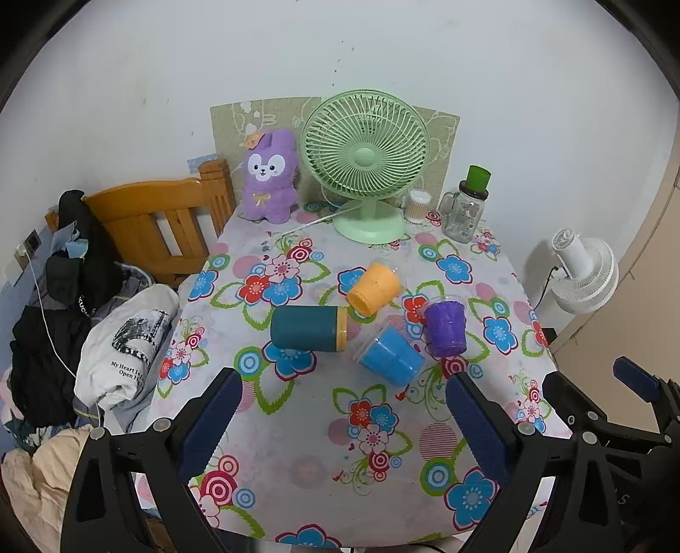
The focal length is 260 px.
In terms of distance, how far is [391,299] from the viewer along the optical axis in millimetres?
432

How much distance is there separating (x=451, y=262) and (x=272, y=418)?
471mm

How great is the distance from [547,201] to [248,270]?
90.0 cm

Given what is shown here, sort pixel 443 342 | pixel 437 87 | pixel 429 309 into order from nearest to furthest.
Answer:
pixel 443 342
pixel 429 309
pixel 437 87

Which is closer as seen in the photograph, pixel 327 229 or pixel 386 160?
pixel 386 160

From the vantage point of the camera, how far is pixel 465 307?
0.461 meters

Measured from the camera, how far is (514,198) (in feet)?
2.062

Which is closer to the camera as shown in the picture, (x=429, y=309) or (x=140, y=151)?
(x=429, y=309)

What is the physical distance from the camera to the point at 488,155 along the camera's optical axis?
0.542 m

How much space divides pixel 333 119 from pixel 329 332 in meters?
0.329

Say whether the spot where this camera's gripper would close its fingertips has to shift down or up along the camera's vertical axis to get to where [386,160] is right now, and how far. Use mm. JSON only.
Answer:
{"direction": "up", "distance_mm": 256}

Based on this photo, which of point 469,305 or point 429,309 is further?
point 469,305

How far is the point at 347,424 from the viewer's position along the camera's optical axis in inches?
12.67

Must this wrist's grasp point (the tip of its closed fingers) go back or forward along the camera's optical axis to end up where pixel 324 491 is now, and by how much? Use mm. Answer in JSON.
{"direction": "forward", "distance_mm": 130}

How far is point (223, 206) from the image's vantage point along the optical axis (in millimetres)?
624

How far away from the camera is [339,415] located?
330 millimetres

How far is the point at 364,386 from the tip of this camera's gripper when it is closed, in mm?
251

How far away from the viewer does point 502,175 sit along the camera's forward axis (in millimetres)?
581

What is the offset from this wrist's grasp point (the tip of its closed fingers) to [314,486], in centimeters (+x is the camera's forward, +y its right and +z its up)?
(13.2, -3.5, -20.5)

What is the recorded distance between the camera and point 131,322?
0.496 meters

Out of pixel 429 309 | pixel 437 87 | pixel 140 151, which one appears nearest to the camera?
pixel 429 309

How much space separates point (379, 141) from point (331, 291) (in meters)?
0.274

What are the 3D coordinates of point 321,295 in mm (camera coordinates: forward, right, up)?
(466, -38, 0)

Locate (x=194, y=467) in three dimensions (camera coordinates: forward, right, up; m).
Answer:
(0.063, -0.049, -0.057)

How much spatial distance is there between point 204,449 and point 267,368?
1.015 feet

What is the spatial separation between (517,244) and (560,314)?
2.513ft

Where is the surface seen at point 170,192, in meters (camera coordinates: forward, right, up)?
(0.572, -0.479, 0.289)
